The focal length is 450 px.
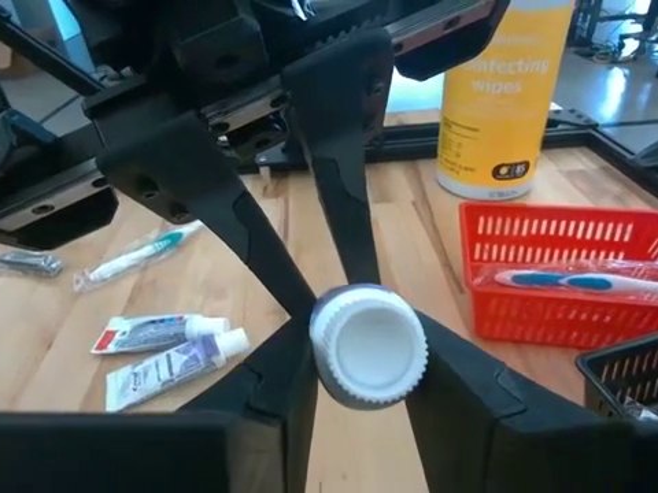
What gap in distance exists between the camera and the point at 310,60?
0.379ft

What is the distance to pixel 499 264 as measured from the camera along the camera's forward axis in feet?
1.212

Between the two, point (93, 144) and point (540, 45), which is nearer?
point (93, 144)

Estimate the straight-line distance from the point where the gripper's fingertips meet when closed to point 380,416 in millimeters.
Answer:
189

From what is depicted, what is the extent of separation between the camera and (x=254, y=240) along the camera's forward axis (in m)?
0.123

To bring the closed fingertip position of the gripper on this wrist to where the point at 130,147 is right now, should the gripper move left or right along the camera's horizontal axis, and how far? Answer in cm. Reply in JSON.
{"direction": "left", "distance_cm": 6.0}

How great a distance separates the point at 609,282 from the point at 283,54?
0.275m

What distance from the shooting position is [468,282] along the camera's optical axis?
0.958 feet

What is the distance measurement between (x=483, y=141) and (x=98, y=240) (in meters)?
0.405

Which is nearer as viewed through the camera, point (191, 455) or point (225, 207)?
point (191, 455)

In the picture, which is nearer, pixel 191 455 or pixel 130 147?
pixel 191 455

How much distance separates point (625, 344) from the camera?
0.243 metres

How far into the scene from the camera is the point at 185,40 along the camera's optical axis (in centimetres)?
11.6

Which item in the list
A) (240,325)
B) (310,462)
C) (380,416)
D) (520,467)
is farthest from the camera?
(240,325)

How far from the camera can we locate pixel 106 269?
407 millimetres

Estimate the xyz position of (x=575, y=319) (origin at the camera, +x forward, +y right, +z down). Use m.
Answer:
(0.286, 0.158, 0.047)

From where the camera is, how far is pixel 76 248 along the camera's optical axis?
44.9 cm

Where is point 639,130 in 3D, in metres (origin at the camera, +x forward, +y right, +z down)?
(2.616, 1.825, -0.681)

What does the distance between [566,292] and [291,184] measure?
340 mm

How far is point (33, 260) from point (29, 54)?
0.749 feet

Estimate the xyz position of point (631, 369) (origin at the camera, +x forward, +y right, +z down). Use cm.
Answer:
(25.1, 17.1, 6.9)

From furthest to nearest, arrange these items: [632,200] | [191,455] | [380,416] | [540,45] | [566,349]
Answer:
[632,200] → [540,45] → [566,349] → [380,416] → [191,455]

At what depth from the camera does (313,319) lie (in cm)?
8.9

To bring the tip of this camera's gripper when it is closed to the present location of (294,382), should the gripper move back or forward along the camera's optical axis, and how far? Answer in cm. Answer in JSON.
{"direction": "back", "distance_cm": 4.2}

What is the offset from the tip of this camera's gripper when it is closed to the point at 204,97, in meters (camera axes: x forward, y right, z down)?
(0.021, -0.046, -0.063)

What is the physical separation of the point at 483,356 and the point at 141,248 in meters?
0.411

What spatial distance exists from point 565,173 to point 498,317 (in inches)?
11.88
